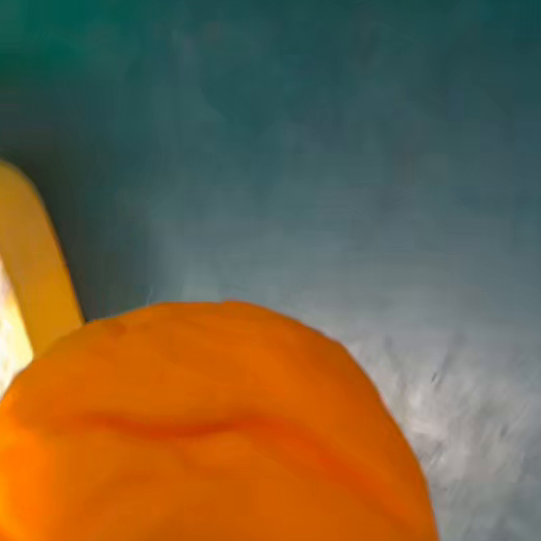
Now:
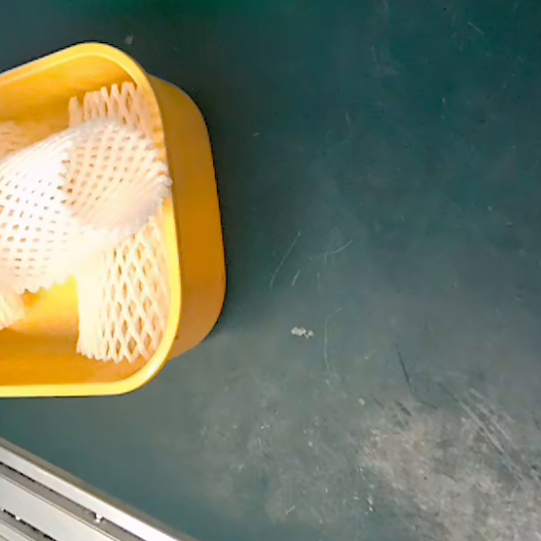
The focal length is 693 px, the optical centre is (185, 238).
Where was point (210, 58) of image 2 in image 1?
[29, 123]
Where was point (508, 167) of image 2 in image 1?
[331, 193]
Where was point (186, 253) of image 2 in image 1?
[42, 339]
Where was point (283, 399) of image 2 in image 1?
hidden
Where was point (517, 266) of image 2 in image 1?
[357, 285]
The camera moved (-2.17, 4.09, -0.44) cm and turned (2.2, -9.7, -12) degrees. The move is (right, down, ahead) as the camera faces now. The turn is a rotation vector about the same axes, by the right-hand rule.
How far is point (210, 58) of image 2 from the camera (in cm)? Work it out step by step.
Match in image 1: (29, 123)
Lens distortion: small, but non-square pixels can throw off triangulation
Estimated depth: about 38.5 cm
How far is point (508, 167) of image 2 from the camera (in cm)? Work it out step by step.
Match in image 1: (331, 193)
Lens distortion: small
With the camera's turn undone = (331, 193) rotated by (-2.2, 9.7, 12) degrees = (462, 264)
Disparity in y = 264 - 167 = 97 px
Pixels from centre = 264 - 238 = 26 px
Depth = (focal length * move down - pixels from centre * move ahead) / disparity = (693 * 4.09 - 26 * (-0.44)) / 97 = (2834.37 - (-11.44)) / 97 = 2845.81 / 97 = 29.3 cm
